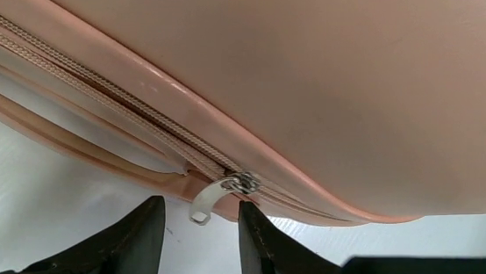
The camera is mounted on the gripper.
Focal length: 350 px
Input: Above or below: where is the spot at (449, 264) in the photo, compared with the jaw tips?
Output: Below
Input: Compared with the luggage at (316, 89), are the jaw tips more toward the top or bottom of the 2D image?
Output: Bottom
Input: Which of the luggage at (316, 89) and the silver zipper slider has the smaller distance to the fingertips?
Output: The silver zipper slider
